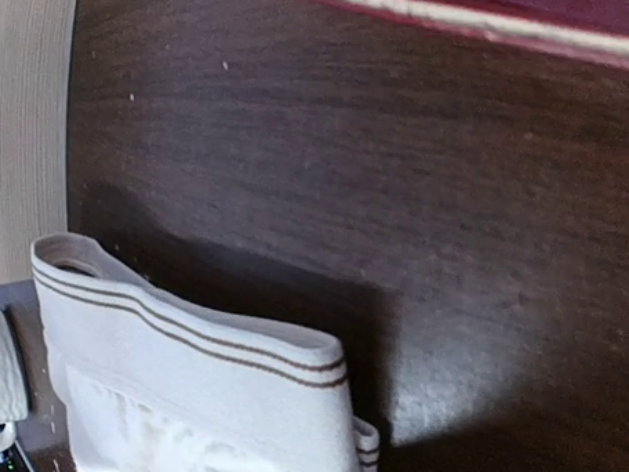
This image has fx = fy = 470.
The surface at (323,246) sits 9.4 centimeters from the camera.
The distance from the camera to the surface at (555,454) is 6.4 centimeters.
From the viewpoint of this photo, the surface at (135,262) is 15.0 centimeters away.
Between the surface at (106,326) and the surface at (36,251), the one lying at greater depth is the surface at (36,251).
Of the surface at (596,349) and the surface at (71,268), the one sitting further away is the surface at (71,268).
